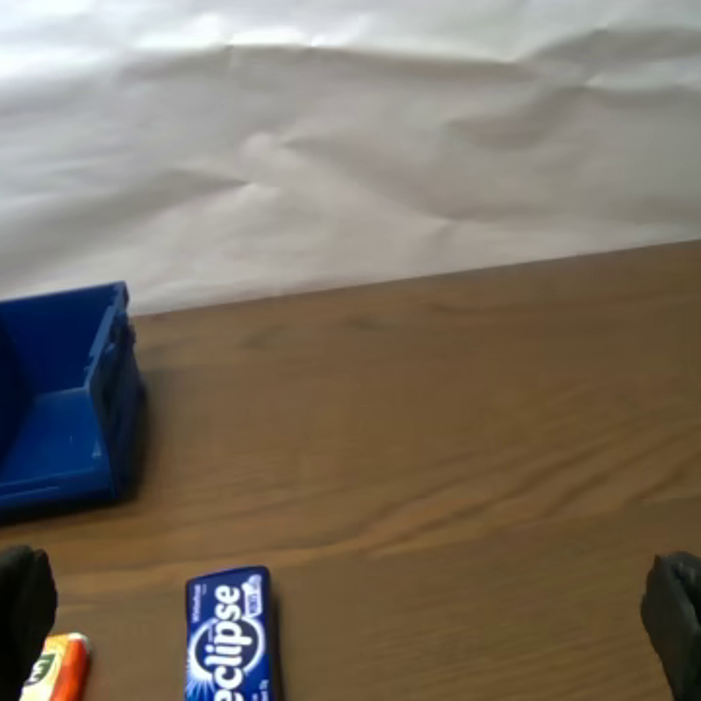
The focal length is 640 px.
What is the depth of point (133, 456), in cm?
40.4
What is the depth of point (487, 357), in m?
0.493
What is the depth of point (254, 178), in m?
0.556
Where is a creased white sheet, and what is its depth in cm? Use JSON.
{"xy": [209, 148], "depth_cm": 53.6}
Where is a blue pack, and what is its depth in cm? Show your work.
Location: (230, 651)
Opposite edges: (187, 633), (273, 633)
Size in pixels = 273 − 187 = 86 px
True size ≈ 3.6 cm
Depth = focal length × true size / size in pixels = 640 × 3.6 / 86 = 26.8 cm
